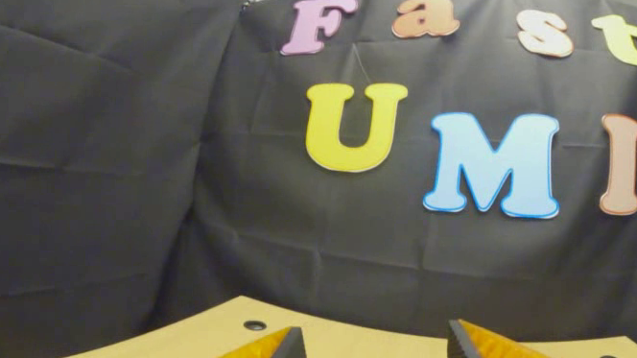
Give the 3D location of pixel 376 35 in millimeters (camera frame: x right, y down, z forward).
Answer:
(215, -686, 1126)

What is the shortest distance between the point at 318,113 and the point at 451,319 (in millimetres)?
956

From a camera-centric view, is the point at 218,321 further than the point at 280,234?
No

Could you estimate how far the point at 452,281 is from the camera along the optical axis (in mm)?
831

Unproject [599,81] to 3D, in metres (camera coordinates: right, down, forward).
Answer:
(0.937, -0.406, 0.656)

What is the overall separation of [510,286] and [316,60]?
4.030 feet

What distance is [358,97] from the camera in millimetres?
1095

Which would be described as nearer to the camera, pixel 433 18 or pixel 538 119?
pixel 538 119

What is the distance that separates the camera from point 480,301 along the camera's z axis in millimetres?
779

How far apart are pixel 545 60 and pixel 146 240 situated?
5.251 feet

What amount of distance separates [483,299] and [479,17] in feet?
3.921

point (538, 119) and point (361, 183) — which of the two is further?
point (361, 183)

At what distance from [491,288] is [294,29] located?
1.494 metres

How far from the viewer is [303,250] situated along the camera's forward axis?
103.3 cm

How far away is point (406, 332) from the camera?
0.851 meters

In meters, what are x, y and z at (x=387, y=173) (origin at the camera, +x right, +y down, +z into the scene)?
(0.227, -0.022, 0.992)

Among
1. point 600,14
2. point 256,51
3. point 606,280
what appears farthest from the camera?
point 256,51

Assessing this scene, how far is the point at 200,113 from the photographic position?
123.2 cm

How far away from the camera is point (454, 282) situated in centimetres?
82.7

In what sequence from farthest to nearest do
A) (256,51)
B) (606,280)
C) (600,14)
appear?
(256,51) > (600,14) > (606,280)

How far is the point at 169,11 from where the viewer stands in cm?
97.7

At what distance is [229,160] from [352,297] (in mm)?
745

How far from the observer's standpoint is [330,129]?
3.663 ft
